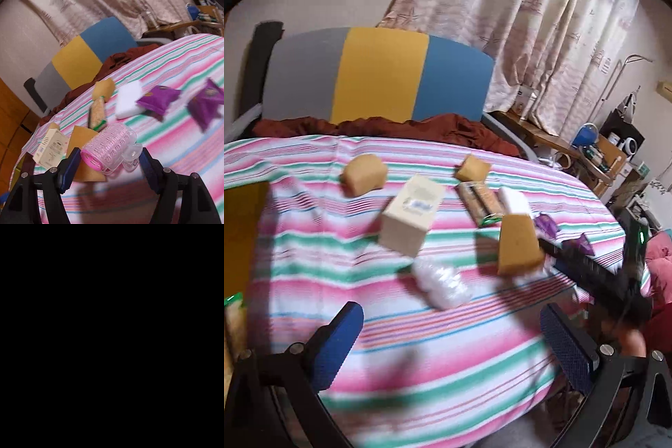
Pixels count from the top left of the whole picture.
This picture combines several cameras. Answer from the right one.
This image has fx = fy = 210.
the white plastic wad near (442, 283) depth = 20 centimeters.
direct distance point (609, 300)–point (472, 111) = 109 centimeters.
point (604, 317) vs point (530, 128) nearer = Point (604, 317).
